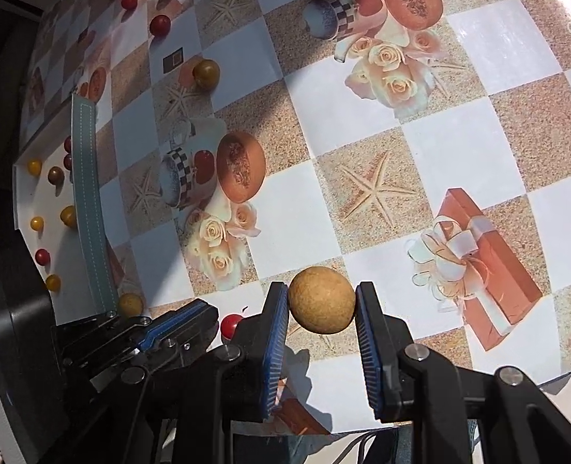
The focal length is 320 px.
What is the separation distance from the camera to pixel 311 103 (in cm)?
20.4

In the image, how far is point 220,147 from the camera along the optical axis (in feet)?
0.767

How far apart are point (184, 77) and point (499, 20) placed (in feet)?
0.846

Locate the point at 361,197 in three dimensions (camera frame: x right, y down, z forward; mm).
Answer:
(47, -21, 193)

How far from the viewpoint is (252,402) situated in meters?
0.069

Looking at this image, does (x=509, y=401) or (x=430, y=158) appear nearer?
(x=509, y=401)

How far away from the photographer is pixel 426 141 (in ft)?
0.576

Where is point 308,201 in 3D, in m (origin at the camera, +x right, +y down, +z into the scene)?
(0.015, -0.020, 0.208)

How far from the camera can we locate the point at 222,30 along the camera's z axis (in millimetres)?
231

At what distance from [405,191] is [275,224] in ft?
0.293

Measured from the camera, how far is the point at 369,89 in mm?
187

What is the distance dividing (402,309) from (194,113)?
216 mm

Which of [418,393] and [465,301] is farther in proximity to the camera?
[465,301]

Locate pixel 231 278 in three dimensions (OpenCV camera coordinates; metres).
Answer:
(-0.040, 0.035, 0.234)

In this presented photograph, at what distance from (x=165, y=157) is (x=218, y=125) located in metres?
0.060

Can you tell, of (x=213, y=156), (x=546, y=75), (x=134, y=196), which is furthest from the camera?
(x=134, y=196)

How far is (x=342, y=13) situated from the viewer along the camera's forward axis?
0.191m

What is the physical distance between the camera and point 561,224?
0.140 meters

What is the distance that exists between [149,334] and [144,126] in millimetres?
190

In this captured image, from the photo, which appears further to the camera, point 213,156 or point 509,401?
point 213,156

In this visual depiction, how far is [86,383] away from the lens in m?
0.134

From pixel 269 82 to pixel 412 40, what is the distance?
0.354 feet

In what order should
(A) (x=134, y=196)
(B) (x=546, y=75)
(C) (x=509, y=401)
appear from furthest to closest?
1. (A) (x=134, y=196)
2. (B) (x=546, y=75)
3. (C) (x=509, y=401)
